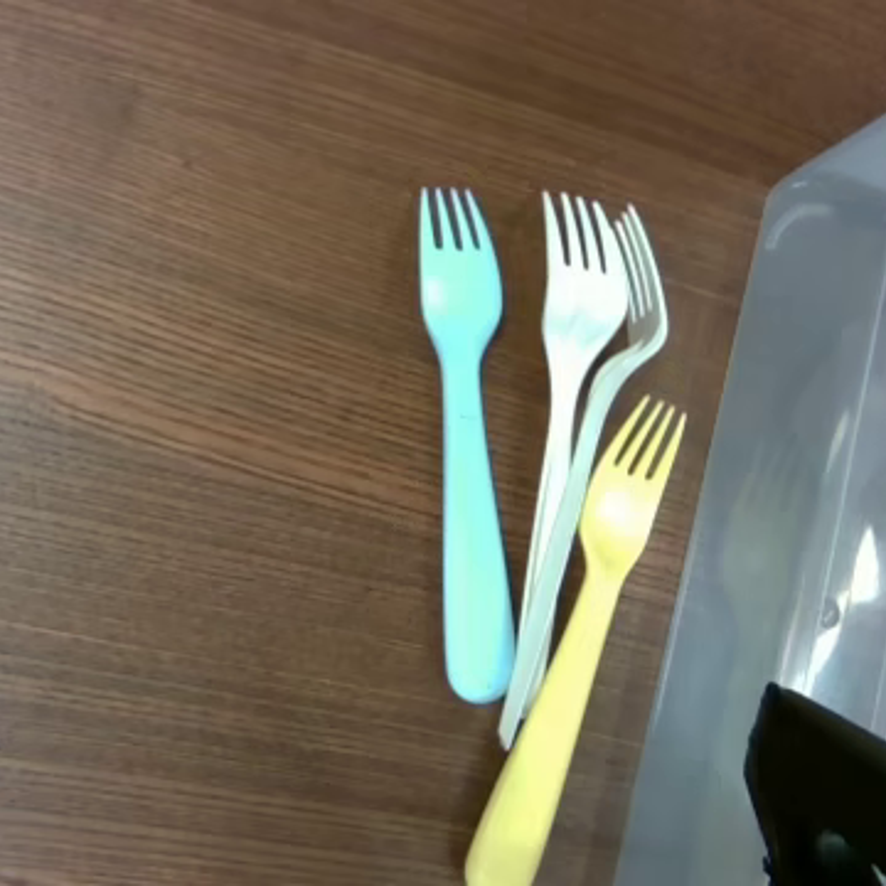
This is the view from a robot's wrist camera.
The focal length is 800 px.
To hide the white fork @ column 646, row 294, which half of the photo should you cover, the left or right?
right
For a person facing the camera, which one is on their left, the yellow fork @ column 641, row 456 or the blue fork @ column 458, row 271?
the yellow fork
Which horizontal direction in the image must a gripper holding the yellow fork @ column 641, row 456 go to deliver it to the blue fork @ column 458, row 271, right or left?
left
